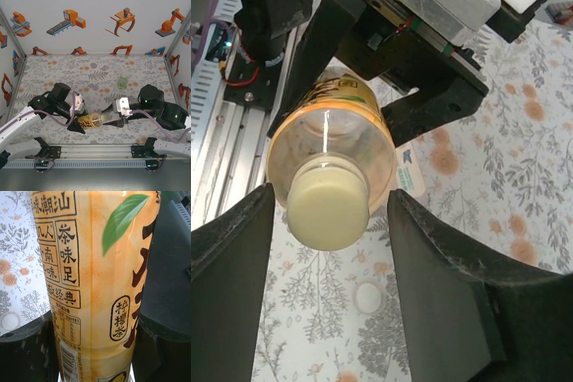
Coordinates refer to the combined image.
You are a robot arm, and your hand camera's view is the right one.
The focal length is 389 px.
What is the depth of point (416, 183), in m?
0.496
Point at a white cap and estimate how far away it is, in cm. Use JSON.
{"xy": [328, 204], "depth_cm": 13.5}
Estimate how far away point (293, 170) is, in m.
0.173
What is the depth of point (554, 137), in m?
0.663
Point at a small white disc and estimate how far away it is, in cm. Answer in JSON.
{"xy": [367, 297], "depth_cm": 47.9}
